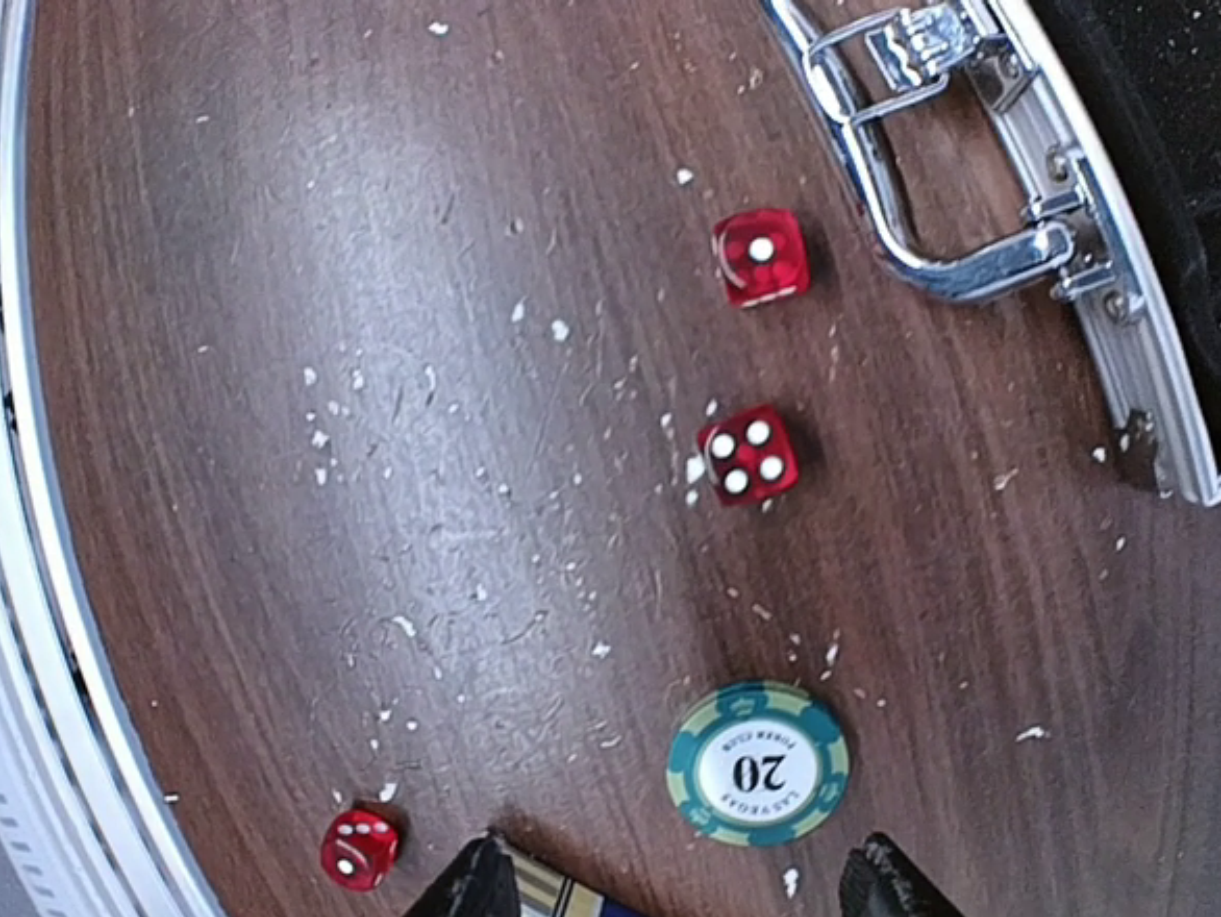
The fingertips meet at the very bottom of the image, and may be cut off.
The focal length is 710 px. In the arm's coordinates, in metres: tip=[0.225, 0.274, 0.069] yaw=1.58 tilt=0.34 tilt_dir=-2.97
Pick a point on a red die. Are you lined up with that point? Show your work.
Red die: pixel (755, 244)
Spot straight below the gripper: (691, 733)
Error right in the picture ≈ 0.014 m
Error up in the picture ≈ 0.098 m
Picture right, in the arm's axes = (cos(yaw), sin(yaw)) = (cos(1.58), sin(1.58)) = (-0.009, 1.000)
Picture up, in the arm's axes = (-sin(yaw), cos(yaw)) = (-1.000, -0.009)
Move = error right * picture right + error up * picture up = 0.014 * (-0.009, 1.000) + 0.098 * (-1.000, -0.009) = (-0.098, 0.013) m
Goal = tip + move = (0.225, 0.274) + (-0.098, 0.013) = (0.127, 0.287) m
Length of the move = sqrt((-0.098)^2 + 0.013^2) = 0.099 m
Lined up (within 0.02 m)? 0.099 >= 0.02, so no
